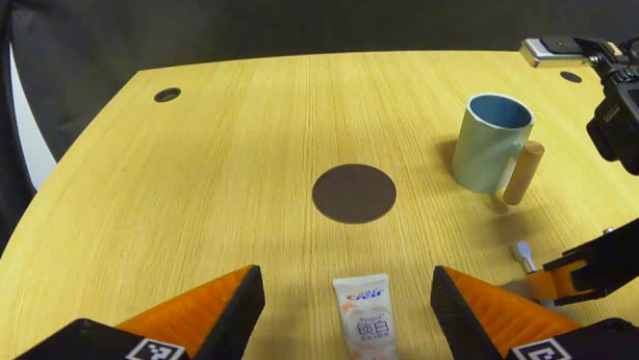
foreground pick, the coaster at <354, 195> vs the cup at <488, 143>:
cup
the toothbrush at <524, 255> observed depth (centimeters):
28.9
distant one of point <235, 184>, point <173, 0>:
point <173, 0>
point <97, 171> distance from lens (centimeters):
44.3
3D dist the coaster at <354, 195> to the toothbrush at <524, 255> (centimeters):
20.8
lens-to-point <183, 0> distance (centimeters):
53.4
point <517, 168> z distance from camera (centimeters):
29.5
